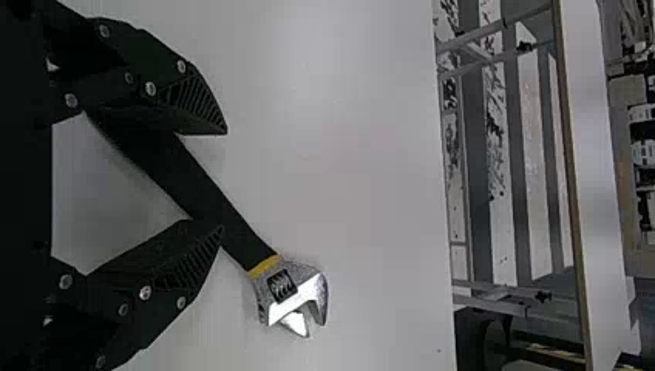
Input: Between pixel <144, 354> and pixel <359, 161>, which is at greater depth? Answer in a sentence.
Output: Ranking pixel <144, 354> and pixel <359, 161> by depth, the farther comes out as pixel <359, 161>.
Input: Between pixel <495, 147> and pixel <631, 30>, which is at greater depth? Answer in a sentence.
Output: Ranking pixel <495, 147> and pixel <631, 30> by depth, the farther comes out as pixel <631, 30>.
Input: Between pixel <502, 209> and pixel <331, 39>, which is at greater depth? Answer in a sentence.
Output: Ranking pixel <502, 209> and pixel <331, 39> by depth, the farther comes out as pixel <502, 209>.
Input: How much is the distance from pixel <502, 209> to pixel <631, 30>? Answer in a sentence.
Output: The direct distance between pixel <502, 209> and pixel <631, 30> works out to 725.1 centimetres.
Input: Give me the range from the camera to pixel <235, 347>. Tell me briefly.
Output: The depth at pixel <235, 347> is 19.9 centimetres.
